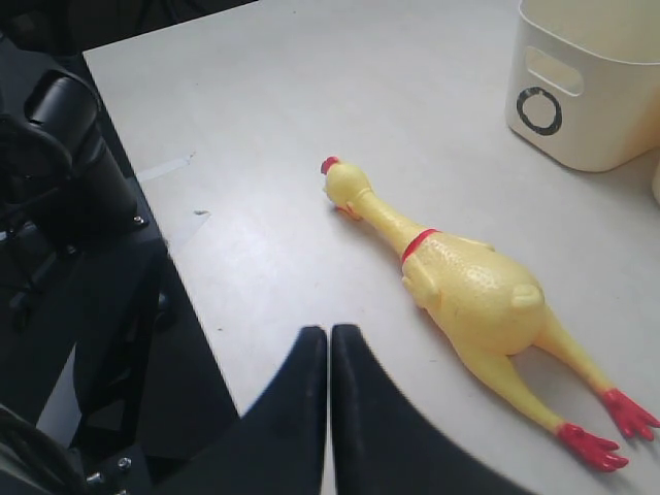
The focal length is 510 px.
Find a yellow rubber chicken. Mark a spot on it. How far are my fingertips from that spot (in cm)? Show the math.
Where the fingertips would meet: pixel (325, 361), depth ≈ 12.0 cm
Yellow rubber chicken: pixel (485, 299), depth ≈ 39.4 cm
Forward = object depth − fingertip depth = 39.4 − 12.0 = 27.4 cm
Right of the fingertips ≈ 12.2 cm
Down from the fingertips ≈ 2.5 cm
Straight-line distance = √(forward² + right² + down²) = √(27.4² + 12.2² + 2.5²) = 30.1 cm
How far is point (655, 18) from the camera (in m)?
0.649
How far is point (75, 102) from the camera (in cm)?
42.1
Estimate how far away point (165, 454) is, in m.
0.508
